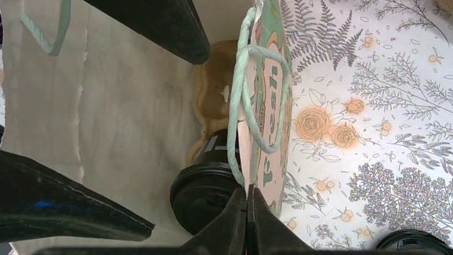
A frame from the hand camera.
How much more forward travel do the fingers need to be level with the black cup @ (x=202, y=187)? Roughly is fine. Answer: Around 62 millimetres forward.
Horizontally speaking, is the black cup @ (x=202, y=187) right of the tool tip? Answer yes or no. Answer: no
